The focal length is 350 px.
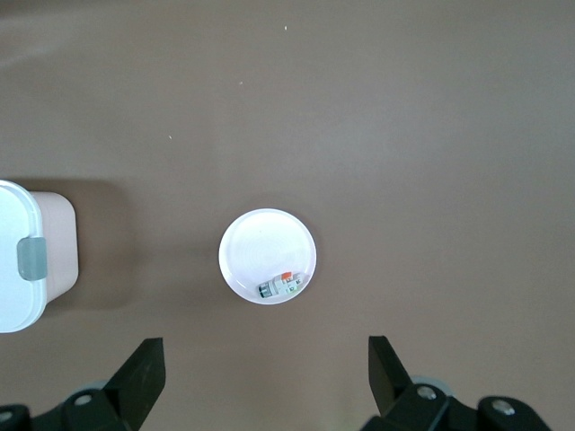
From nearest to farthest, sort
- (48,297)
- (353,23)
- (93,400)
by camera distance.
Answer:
(93,400) < (48,297) < (353,23)

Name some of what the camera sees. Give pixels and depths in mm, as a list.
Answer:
- pink plate (260, 241): 671 mm

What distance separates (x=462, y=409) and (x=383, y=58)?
25.66 inches

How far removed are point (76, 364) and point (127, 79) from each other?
576mm

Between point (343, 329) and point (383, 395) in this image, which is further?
point (343, 329)

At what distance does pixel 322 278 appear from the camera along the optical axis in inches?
26.78

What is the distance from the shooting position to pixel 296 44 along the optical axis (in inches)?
25.15

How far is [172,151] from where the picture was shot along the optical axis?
0.66 metres

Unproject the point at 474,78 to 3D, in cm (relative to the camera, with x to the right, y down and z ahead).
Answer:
(34.4, -25.8, 64.1)

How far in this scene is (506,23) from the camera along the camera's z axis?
0.63m

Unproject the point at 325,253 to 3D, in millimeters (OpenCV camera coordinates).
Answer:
(70, 71, 675)

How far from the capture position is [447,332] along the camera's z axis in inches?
27.07

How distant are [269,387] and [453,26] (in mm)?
780

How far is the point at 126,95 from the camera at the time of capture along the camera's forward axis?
0.65 metres

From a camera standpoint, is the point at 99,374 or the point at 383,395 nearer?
the point at 383,395

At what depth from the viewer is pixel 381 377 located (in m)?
0.13

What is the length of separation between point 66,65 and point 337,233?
600 millimetres

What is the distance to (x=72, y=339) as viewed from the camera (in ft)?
2.29
